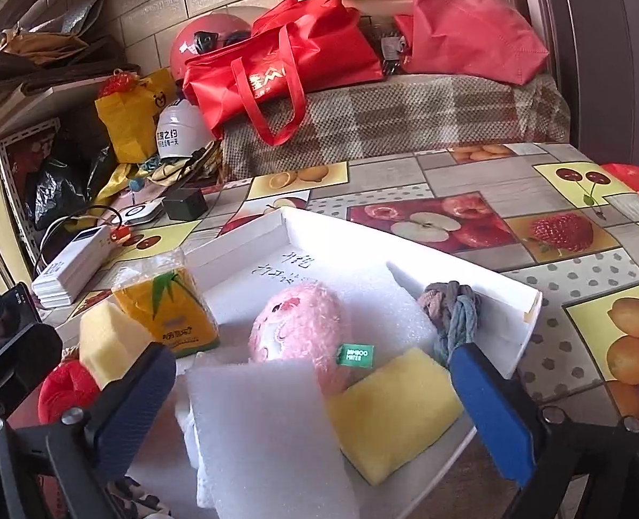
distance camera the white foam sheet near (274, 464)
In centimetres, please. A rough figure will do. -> Approx. 10 cm
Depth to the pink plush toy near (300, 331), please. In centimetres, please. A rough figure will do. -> Approx. 16 cm
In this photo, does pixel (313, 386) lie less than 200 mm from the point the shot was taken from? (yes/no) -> Yes
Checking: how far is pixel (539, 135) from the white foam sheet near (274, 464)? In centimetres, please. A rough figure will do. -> Approx. 66 cm
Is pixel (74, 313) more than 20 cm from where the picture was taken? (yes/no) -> Yes
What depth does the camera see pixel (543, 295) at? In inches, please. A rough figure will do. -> Approx. 8 in
